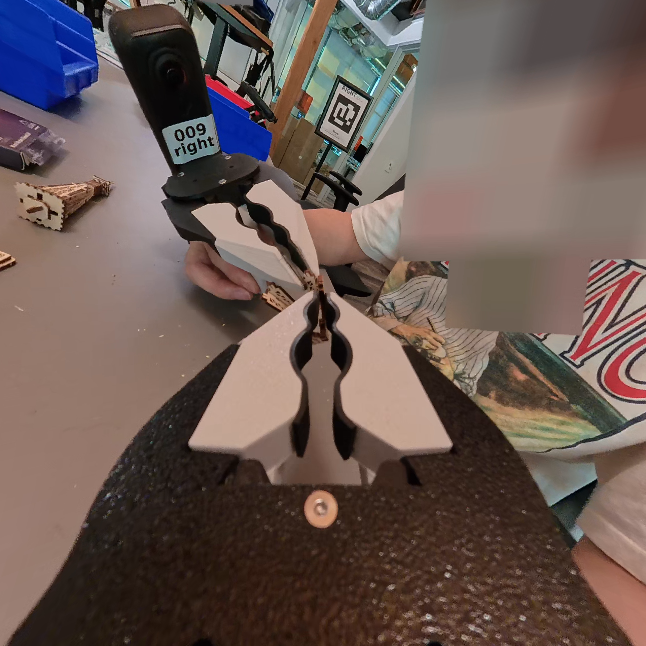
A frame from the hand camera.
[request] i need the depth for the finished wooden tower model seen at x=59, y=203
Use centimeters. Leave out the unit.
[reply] 20.0
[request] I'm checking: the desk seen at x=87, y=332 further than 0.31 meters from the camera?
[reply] no
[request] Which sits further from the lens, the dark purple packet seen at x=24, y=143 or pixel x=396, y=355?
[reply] dark purple packet seen at x=24, y=143
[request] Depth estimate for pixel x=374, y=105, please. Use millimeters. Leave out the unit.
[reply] 4344
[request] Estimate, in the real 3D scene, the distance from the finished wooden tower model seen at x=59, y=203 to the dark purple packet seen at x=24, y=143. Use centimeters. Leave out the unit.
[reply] 11.1
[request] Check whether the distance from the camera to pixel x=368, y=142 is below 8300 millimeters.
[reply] yes
